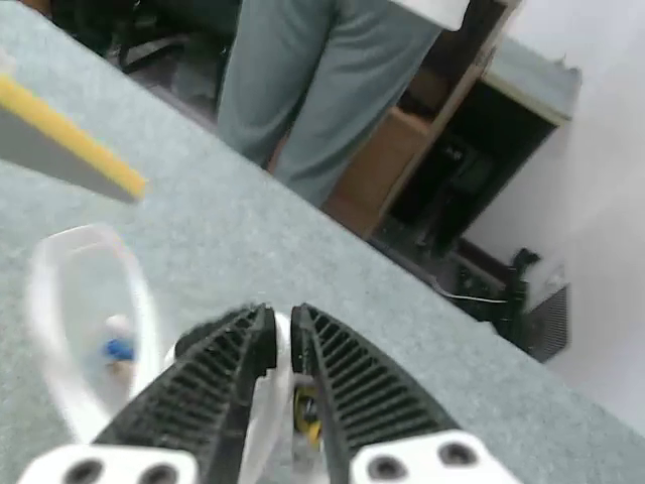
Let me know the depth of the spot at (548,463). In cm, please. 44.0 cm, roughly.
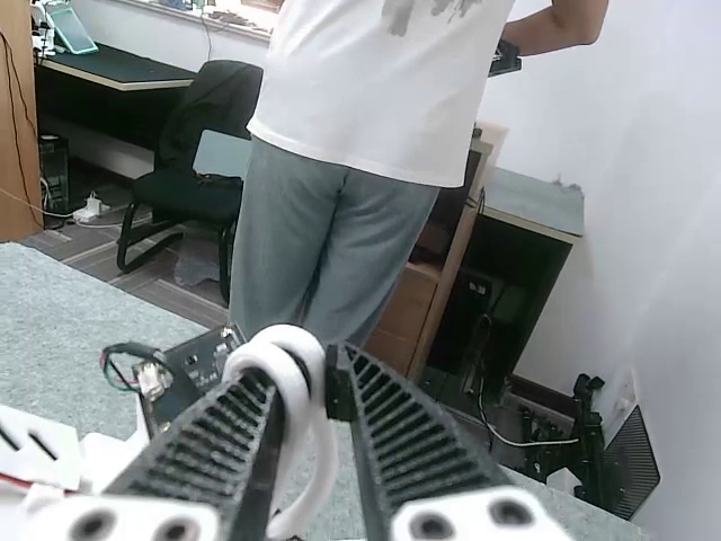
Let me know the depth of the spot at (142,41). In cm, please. 206.0 cm, roughly.
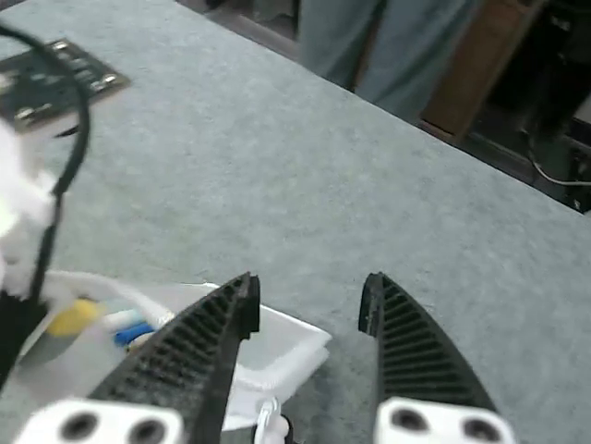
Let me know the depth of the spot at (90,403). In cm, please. 7.6 cm, roughly.
